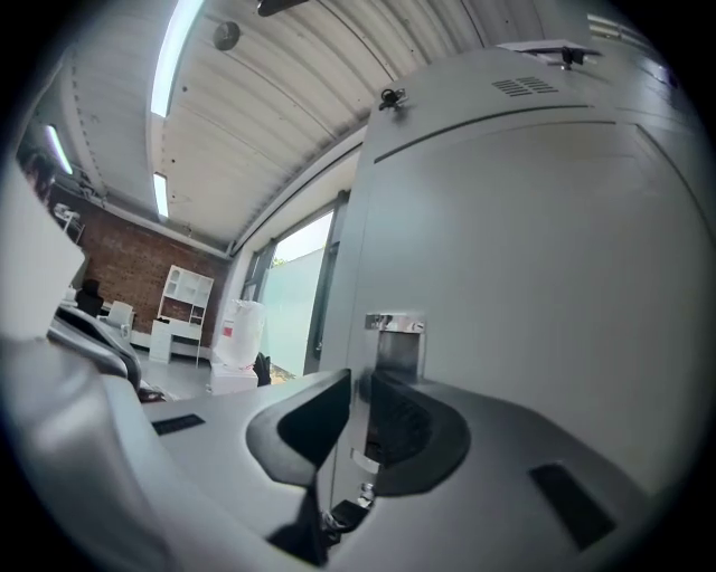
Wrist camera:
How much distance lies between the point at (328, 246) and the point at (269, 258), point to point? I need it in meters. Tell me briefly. Around 1.66 metres, point to point.
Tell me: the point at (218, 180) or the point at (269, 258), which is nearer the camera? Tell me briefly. The point at (218, 180), it seems.
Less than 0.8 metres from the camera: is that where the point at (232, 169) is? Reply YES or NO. NO.
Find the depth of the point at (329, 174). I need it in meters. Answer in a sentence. I'd estimate 1.42 metres.
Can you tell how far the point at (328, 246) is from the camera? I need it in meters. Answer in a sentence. I'd say 1.40 metres.
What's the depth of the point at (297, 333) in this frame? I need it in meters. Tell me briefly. Approximately 1.49 metres.
